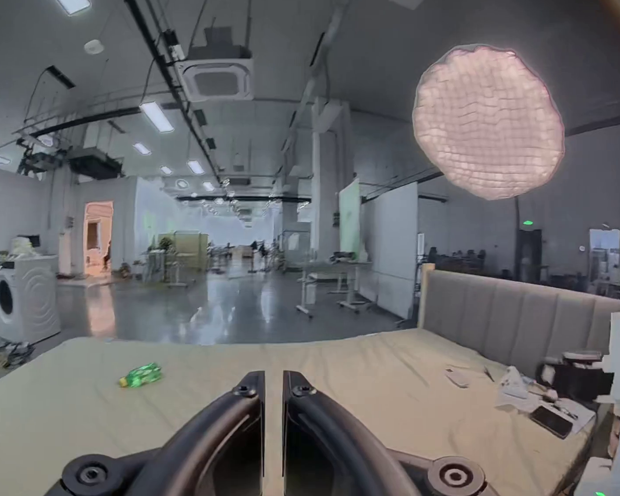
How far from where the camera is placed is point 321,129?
16.736 feet

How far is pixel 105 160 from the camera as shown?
191.00 inches

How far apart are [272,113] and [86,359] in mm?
7348

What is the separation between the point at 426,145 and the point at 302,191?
21.703 feet

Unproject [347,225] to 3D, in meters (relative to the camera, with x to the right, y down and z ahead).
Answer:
(0.708, -0.422, 4.735)

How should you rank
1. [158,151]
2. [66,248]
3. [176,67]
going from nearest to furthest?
[176,67] < [66,248] < [158,151]

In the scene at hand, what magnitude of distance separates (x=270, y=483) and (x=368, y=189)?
809.0 cm

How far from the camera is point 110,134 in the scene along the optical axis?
514.8 centimetres

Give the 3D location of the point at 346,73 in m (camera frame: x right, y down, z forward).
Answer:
(1.003, -4.129, 5.056)

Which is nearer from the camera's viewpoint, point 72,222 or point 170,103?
point 170,103

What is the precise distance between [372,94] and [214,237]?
19.552ft

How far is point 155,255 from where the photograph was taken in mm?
5580

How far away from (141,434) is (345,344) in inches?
38.04

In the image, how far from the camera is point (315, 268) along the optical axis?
3.429 meters

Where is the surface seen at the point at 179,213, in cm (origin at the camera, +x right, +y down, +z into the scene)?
(-388.2, -109.6, 680.9)

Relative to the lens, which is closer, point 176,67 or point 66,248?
point 176,67

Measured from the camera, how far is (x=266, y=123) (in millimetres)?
7038

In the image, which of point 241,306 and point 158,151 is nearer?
point 241,306

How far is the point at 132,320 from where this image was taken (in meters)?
2.618

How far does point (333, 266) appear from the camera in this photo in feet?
11.780

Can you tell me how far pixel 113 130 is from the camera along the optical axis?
5.236 metres

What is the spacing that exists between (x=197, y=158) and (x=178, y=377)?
304.18 inches

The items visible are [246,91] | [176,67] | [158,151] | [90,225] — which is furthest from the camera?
[158,151]
